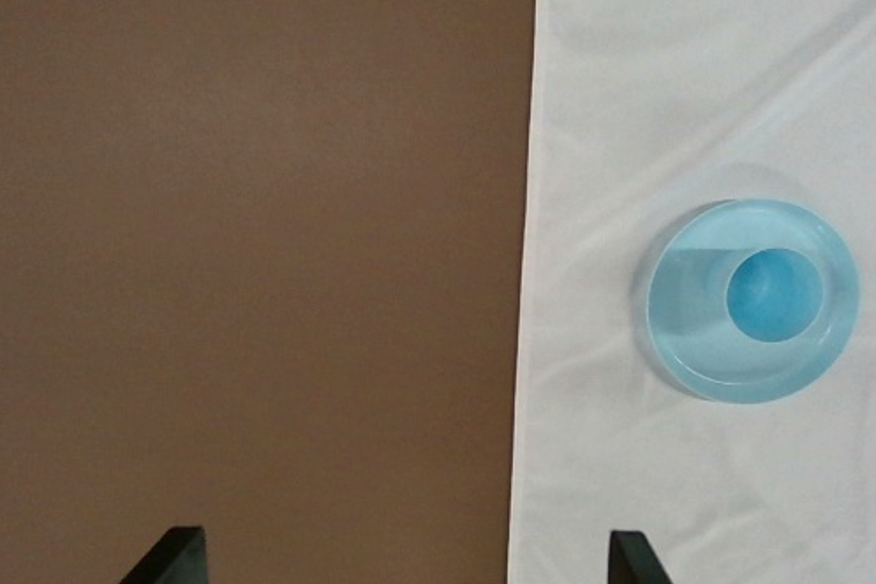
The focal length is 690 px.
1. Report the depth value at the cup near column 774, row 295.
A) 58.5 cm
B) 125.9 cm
A
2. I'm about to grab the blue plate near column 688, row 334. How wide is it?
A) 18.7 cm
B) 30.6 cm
A
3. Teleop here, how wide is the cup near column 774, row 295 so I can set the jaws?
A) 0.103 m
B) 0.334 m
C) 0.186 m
C
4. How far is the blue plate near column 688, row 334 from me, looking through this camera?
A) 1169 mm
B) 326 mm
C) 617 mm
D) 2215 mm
C
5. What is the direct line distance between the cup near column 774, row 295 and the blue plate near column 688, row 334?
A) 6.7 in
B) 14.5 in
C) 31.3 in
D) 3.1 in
D
